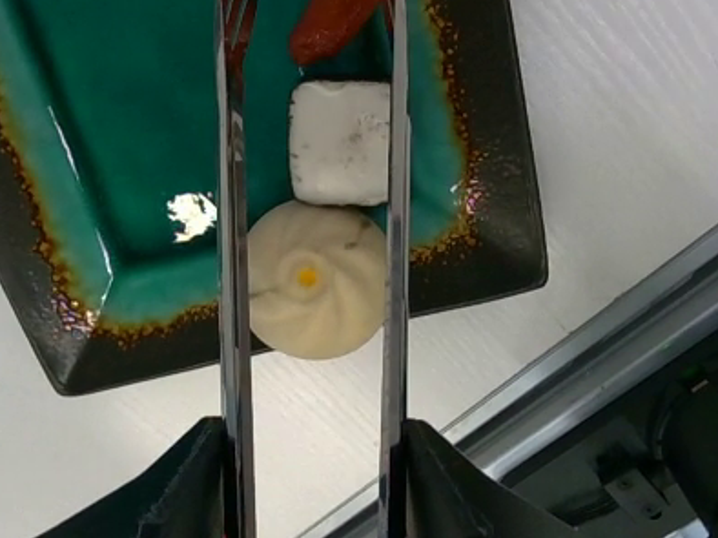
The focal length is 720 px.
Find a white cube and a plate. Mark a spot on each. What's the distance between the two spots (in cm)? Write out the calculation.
White cube: pixel (341, 141), depth ≈ 23.9 cm
Plate: pixel (115, 101), depth ≈ 26.2 cm
Difference in the image plane ≈ 8.6 cm
Depth difference = 26.2 − 23.9 = 2.3 cm
Total distance = √(difference in the image plane² + depth difference²) = √(8.6² + 2.3²) = 8.9 cm
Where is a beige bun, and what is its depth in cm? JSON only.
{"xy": [312, 279], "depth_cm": 24.3}
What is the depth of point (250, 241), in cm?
25.7
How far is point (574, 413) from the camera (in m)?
0.31
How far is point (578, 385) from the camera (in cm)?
31.1
